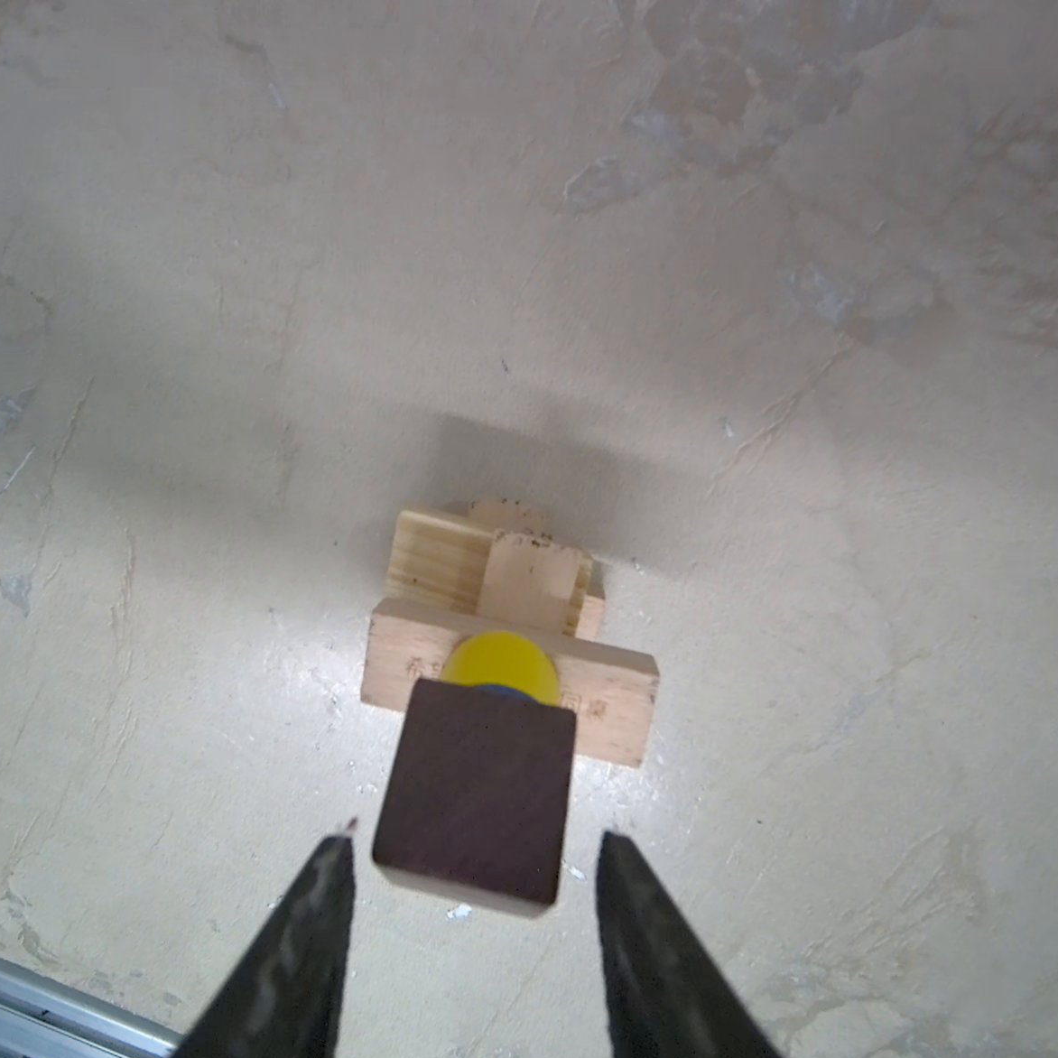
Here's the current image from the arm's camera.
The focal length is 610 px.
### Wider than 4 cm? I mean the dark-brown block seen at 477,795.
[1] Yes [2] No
[2] No

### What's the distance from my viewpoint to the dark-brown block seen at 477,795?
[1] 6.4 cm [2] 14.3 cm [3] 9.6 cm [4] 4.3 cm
[3] 9.6 cm

